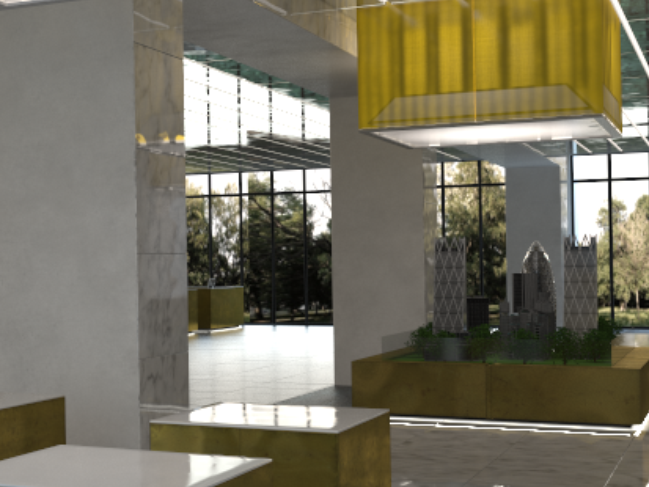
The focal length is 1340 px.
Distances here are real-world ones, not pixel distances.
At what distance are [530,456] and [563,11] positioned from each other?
6.19m

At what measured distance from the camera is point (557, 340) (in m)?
20.5

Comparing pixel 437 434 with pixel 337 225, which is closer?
pixel 437 434

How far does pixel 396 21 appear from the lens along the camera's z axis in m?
20.3

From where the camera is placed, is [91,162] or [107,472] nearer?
[107,472]

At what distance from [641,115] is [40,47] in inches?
1060

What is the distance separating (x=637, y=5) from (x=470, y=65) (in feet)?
9.91

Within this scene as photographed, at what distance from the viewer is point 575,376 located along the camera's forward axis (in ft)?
65.8

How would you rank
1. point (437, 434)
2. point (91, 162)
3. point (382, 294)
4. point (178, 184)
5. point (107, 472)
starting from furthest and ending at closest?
point (382, 294)
point (437, 434)
point (178, 184)
point (91, 162)
point (107, 472)

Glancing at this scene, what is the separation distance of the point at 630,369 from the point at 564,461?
343cm

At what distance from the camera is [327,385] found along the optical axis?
26352 mm

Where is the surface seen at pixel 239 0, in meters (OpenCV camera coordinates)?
(-0.96, -2.86, 16.43)

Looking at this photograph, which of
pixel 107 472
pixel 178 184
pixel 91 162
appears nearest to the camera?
pixel 107 472

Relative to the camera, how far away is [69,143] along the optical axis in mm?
13010

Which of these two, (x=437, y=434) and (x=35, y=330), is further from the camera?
(x=437, y=434)

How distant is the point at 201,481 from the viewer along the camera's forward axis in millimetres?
6865

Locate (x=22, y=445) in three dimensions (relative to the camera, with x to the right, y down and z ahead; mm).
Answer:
(-2295, 1608, 10524)

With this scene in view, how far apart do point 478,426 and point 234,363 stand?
40.9 feet

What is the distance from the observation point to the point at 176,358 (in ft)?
45.3

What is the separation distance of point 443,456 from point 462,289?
20.1ft

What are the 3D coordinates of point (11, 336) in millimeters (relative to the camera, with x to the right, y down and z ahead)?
(-2973, 929, 13144)

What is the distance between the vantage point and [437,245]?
22941mm

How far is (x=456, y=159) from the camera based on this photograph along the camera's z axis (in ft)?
167
